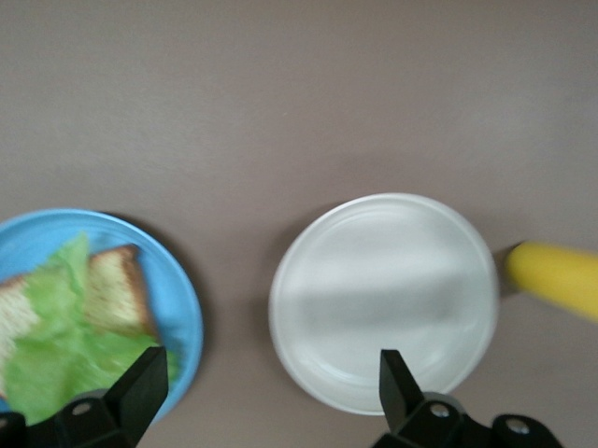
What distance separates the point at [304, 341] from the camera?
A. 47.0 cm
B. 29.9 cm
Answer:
B. 29.9 cm
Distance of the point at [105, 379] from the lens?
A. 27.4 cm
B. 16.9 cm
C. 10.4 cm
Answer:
A. 27.4 cm
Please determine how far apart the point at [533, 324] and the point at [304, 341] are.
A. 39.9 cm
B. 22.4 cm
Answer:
B. 22.4 cm
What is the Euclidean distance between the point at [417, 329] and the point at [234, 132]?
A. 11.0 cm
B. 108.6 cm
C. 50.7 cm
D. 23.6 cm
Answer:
D. 23.6 cm
